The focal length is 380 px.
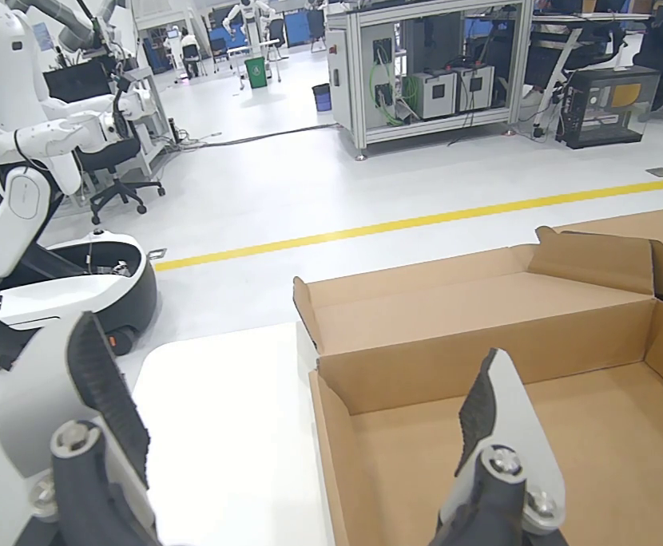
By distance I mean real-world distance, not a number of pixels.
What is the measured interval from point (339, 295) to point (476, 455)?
477 millimetres

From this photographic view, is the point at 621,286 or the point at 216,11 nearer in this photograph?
the point at 621,286

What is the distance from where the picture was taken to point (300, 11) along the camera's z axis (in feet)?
19.612

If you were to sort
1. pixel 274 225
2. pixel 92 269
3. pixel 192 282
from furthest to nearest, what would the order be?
pixel 274 225, pixel 192 282, pixel 92 269

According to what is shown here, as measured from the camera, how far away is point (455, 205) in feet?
7.456

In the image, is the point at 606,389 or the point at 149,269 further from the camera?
the point at 149,269

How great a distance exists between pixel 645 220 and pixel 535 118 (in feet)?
9.327

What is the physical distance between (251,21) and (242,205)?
15.702 feet

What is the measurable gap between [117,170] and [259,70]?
356.1 centimetres

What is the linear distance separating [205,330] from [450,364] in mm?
1386

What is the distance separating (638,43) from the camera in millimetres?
3904

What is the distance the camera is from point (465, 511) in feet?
0.226

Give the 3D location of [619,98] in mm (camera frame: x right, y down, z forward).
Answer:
(1926, -1165, 2831)

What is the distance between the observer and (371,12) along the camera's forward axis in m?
2.590

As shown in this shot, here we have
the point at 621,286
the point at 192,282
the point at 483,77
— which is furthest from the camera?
the point at 483,77

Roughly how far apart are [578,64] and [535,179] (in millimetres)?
1147

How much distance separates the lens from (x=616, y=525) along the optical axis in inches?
9.72

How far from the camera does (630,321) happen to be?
35.9cm

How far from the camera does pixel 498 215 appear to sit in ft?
6.949

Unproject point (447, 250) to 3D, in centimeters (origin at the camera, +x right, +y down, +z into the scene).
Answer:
(54.3, -10.2, 190.2)

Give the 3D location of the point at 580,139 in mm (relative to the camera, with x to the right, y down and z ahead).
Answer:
(1641, -878, 2791)

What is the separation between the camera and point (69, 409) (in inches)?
3.03

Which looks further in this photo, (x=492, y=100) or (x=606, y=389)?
(x=492, y=100)
